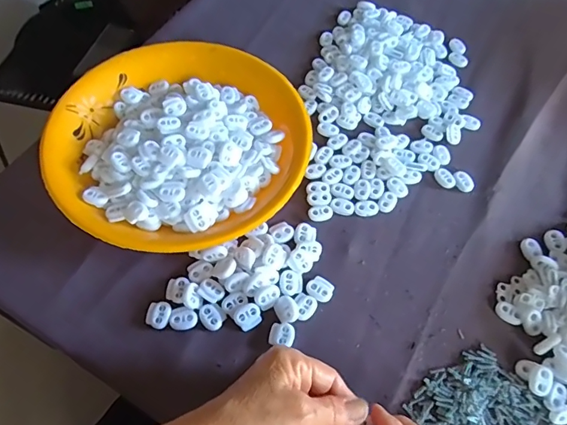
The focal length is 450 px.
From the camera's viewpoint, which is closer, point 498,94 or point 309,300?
point 309,300

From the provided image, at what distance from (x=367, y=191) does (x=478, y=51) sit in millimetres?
257

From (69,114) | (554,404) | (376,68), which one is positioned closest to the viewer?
(554,404)

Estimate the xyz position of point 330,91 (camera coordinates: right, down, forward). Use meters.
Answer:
(0.051, -0.132, 0.497)

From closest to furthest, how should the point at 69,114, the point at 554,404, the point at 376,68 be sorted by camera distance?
the point at 554,404 → the point at 69,114 → the point at 376,68

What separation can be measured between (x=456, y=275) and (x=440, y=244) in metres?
0.031

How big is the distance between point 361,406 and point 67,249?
0.890ft

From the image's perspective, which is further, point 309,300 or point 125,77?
point 125,77

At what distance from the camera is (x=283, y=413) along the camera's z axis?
0.880 feet

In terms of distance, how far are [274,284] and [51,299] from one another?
7.39 inches

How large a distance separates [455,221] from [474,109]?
14.9 cm

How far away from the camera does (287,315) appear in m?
0.368

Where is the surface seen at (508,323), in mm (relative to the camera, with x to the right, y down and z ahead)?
(185, 92, 384)

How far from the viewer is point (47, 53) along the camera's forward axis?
794 mm

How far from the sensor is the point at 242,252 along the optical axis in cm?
38.7

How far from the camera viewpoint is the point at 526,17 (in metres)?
0.595

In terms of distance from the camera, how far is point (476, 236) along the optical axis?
1.399 ft

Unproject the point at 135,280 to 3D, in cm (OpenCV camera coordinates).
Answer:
(-12.7, 5.8, 38.1)

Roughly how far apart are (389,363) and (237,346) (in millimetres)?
120

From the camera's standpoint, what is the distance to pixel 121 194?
15.18 inches

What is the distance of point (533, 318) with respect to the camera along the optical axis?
37.8 cm

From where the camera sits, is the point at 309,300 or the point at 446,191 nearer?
the point at 309,300

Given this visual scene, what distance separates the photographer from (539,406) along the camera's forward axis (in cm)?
35.1
